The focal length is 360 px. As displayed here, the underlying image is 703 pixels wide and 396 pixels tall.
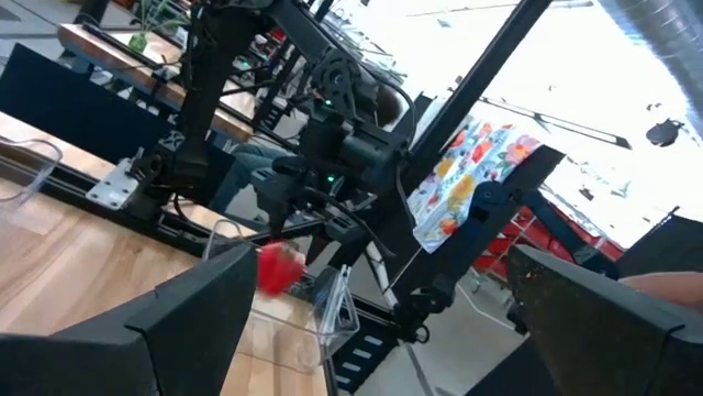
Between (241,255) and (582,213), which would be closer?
(241,255)

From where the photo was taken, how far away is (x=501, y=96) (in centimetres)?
447.5

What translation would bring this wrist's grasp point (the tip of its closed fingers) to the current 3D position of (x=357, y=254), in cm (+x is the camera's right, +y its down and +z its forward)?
(-0.2, 8.7, 59.3)

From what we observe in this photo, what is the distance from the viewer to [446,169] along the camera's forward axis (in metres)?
3.549

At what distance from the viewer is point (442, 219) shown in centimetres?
306.1

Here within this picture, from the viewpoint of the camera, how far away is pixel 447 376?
8.449ft

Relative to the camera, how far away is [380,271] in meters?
3.448

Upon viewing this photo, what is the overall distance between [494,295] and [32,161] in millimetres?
5064

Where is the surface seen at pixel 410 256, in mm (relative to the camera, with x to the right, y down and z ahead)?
(508, 502, 3202)

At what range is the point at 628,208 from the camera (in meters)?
4.047

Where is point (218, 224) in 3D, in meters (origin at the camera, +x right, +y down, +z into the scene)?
(-0.287, 0.051, 0.753)

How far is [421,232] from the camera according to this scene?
3.241 m

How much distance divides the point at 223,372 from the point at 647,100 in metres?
4.676

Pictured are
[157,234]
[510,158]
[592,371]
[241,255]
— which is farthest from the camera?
[510,158]

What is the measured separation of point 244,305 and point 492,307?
16.058ft

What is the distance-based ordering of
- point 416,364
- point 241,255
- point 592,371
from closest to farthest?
point 592,371 < point 241,255 < point 416,364

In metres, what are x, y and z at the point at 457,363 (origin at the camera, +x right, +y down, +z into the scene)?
(0.830, 1.298, 2.828)

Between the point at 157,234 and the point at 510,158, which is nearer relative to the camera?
the point at 157,234

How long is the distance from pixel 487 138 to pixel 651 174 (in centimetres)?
210.3

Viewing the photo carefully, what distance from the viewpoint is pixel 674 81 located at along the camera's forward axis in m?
2.808

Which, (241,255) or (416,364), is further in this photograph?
(416,364)

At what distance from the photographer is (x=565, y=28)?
334.9 cm

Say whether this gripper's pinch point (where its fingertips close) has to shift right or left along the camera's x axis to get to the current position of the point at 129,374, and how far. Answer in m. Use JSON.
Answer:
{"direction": "left", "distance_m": 0.045}

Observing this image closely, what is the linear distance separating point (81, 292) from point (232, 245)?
0.243 meters

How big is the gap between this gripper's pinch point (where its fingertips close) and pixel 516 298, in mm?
39

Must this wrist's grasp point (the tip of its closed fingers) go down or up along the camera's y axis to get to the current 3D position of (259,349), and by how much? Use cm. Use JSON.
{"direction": "down", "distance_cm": 19.9}

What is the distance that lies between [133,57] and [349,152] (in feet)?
4.892
